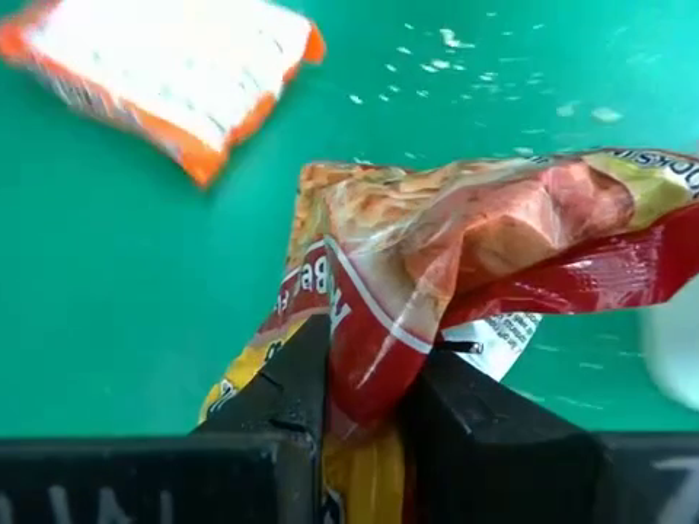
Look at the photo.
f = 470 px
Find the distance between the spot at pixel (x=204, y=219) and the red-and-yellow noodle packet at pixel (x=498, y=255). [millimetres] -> 165 mm
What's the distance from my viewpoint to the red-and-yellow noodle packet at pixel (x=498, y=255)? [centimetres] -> 7.7 cm
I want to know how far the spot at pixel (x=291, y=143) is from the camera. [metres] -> 0.244 m
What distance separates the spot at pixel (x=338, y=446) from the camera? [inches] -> 3.1 in
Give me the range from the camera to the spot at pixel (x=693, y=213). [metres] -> 0.080 m
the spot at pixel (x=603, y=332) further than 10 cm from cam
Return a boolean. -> true
